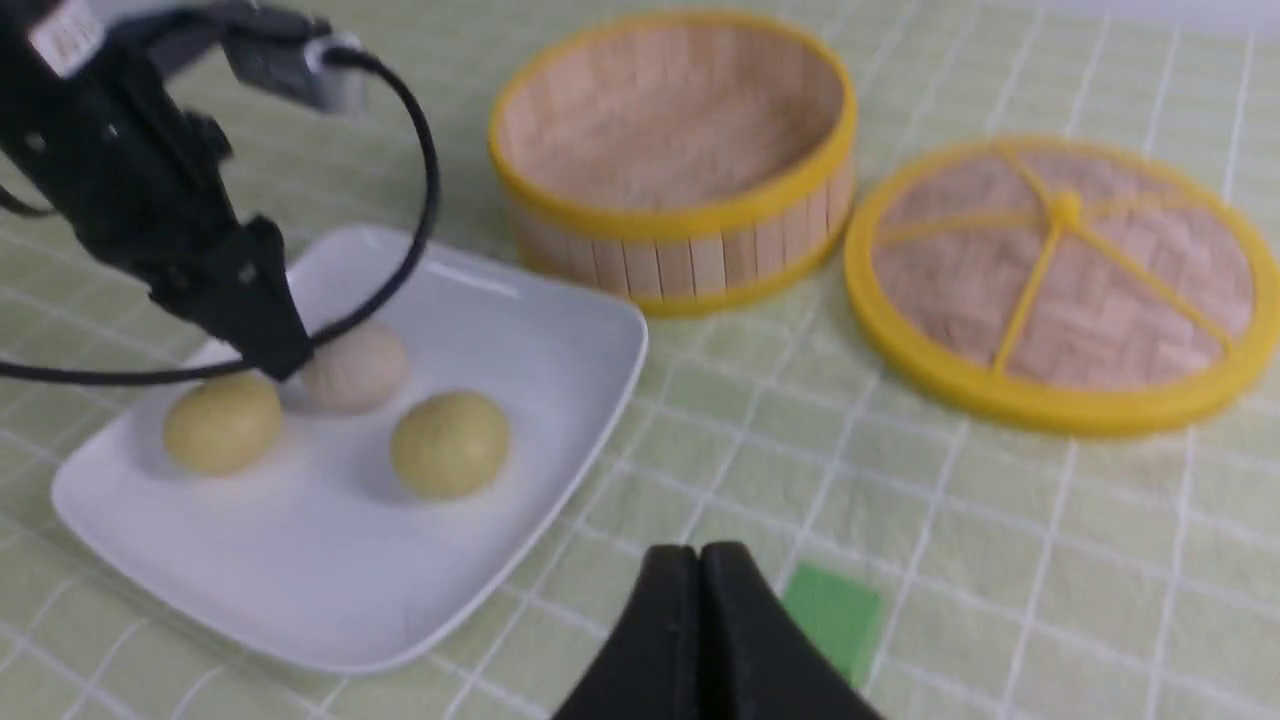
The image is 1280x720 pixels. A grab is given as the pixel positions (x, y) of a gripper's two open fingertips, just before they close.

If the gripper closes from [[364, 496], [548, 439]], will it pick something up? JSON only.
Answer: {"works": true}

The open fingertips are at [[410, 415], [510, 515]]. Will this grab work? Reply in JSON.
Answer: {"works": true}

